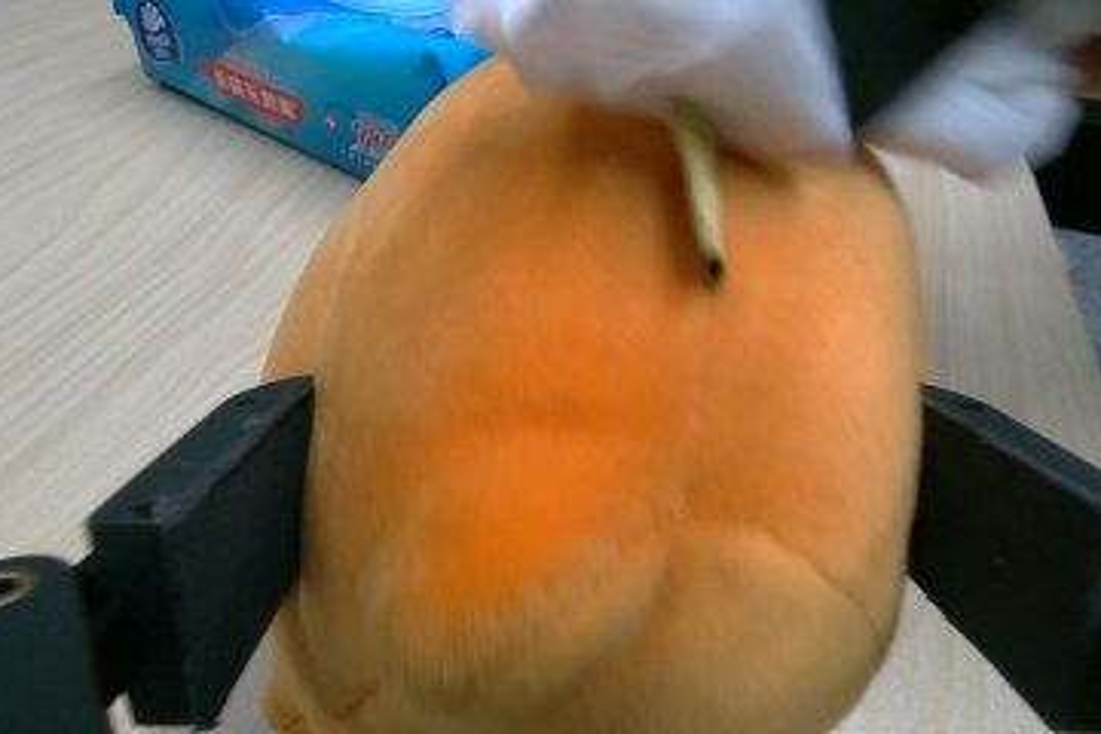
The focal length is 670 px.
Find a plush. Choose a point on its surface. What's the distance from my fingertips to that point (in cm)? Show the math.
Where the fingertips would meet: pixel (591, 411), depth ≈ 11.4 cm
Plush: pixel (610, 493), depth ≈ 6.4 cm
Ahead = object depth − fingertip depth = 6.4 − 11.4 = -5.0 cm
Right of the fingertips ≈ -0.2 cm
Down from the fingertips ≈ 0.5 cm
Distance = √(ahead² + right² + down²) = √((-5.0)² + (-0.2)² + 0.5²) = 5.0 cm
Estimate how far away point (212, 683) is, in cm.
6.6
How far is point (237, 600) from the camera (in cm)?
6.9
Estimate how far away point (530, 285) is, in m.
0.069
